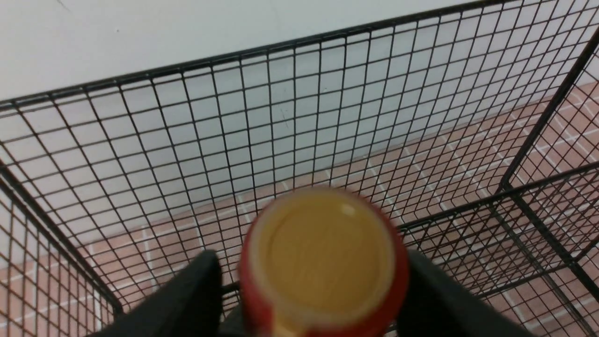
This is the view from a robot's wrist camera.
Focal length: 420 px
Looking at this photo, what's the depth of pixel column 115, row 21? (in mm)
About 249mm from the camera.
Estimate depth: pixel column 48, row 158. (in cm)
About 31.8cm.
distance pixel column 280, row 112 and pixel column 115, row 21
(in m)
That's roughly 0.175m.
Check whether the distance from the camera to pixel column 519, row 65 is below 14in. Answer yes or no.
No
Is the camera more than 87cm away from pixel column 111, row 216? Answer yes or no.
No
